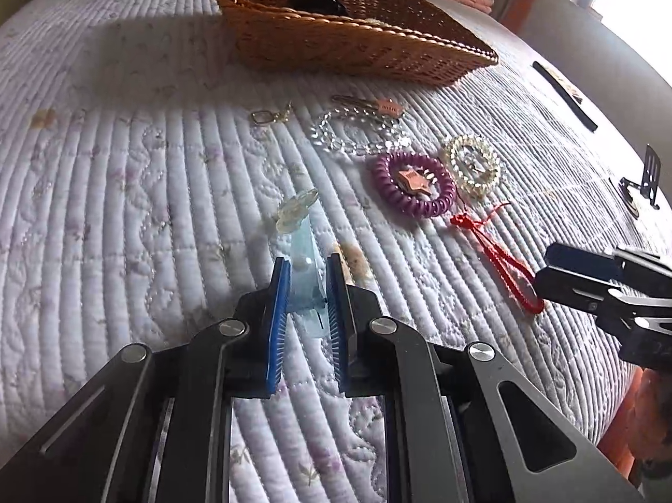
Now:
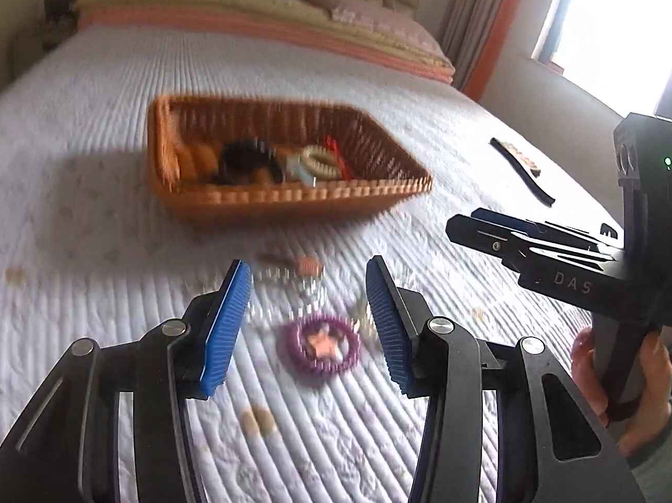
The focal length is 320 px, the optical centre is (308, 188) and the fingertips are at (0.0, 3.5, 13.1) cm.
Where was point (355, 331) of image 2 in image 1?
[447, 175]
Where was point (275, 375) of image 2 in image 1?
[364, 209]
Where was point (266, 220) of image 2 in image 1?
[335, 70]
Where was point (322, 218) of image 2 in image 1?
[390, 78]
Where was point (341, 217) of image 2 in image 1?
[408, 80]
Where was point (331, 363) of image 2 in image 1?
[426, 200]
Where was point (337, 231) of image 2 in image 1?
[406, 90]
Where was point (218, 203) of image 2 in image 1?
[301, 18]
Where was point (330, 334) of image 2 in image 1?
[421, 170]
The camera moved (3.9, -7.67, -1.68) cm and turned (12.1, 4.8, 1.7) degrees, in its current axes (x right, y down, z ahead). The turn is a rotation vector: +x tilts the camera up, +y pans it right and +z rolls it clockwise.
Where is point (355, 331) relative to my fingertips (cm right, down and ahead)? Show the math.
In image 1: (447, 175)
Lens distortion: too large to triangulate
Depth by eye ≈ 21.8 cm
Right of the camera ≈ 3.5 cm
Down from the camera ≈ 10.6 cm
From the fingertips = (right, down, depth) − fingertips = (3.5, 10.6, 21.8) − (0.0, 3.5, 13.1) = (3.5, 7.1, 8.7) cm
Would closing now pinch that exact spot? no
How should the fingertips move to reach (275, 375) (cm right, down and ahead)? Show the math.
In image 1: (364, 209)
Lens distortion: too large to triangulate
Depth by eye ≈ 18.6 cm
Right of the camera ≈ -2.2 cm
Down from the camera ≈ 12.4 cm
From the fingertips = (right, down, depth) − fingertips = (-2.2, 12.4, 18.6) − (0.0, 3.5, 13.1) = (-2.2, 8.9, 5.5) cm
Would closing now pinch that exact spot? no
